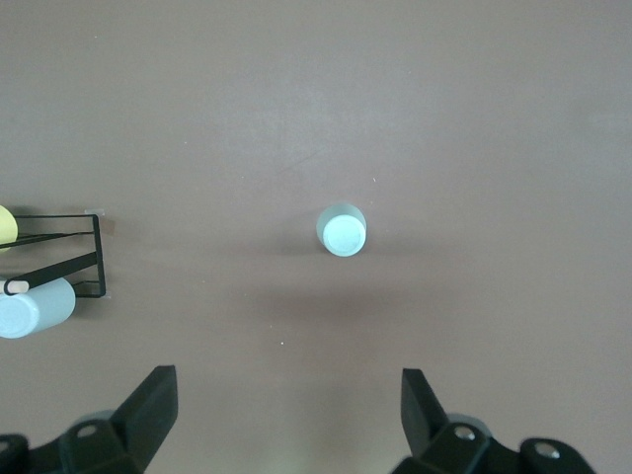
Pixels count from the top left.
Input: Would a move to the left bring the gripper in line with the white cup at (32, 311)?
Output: Yes.
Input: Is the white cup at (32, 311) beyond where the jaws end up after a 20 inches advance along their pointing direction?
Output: No.
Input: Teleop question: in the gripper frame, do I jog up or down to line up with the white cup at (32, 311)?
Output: Down.
